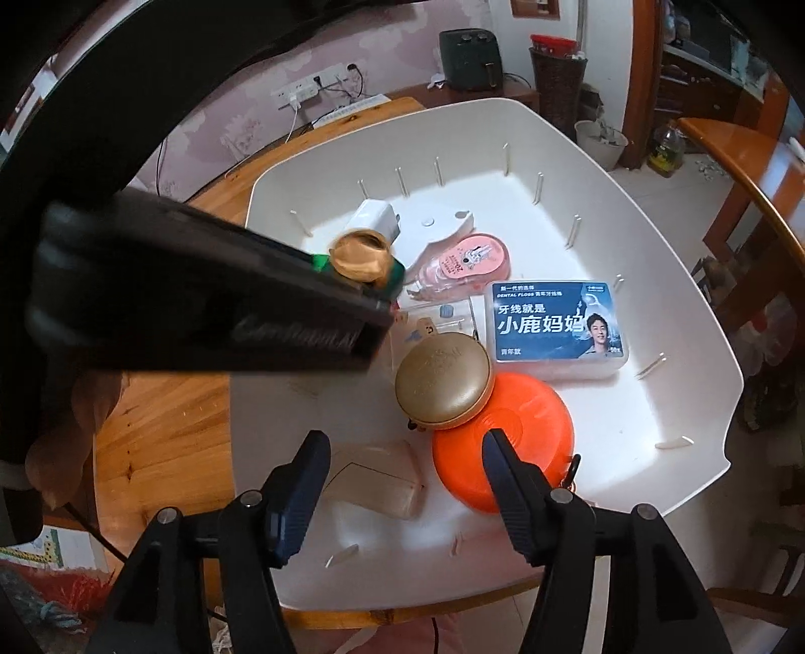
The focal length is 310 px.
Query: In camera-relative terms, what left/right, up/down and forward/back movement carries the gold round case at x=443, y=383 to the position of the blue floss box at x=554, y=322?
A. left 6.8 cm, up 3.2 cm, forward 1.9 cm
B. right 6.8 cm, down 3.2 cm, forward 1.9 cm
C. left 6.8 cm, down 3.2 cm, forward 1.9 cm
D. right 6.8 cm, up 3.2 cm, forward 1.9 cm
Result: D
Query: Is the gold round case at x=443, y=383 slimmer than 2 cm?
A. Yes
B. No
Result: B
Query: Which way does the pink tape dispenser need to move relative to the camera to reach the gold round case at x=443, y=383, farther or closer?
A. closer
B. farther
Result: A
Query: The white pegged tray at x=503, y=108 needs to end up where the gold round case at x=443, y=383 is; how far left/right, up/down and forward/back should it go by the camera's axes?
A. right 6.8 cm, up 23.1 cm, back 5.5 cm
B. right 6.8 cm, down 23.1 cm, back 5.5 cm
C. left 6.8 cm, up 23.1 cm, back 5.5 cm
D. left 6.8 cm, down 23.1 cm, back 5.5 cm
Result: D
